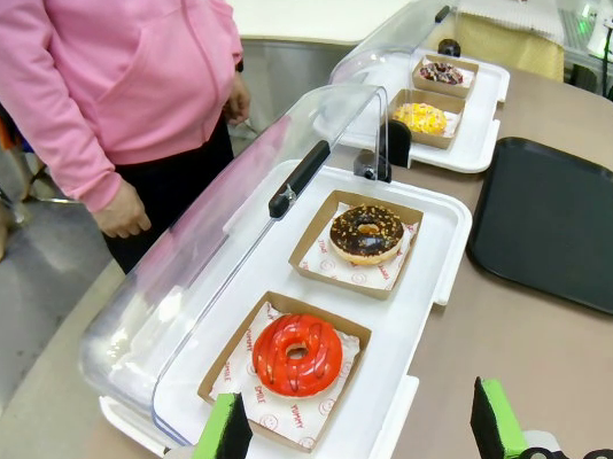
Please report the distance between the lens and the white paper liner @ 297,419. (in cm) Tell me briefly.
The distance from the camera to the white paper liner @ 297,419 is 40.3 cm.
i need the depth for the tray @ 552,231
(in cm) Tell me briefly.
The tray @ 552,231 is at a depth of 55.6 cm.
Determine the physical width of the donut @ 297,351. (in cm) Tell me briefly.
Edge to edge, the donut @ 297,351 spans 9.0 cm.
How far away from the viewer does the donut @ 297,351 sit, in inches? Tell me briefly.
The depth of the donut @ 297,351 is 16.8 in.
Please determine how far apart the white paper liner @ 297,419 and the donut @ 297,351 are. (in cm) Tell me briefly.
The straight-line distance between the white paper liner @ 297,419 and the donut @ 297,351 is 7.0 cm.
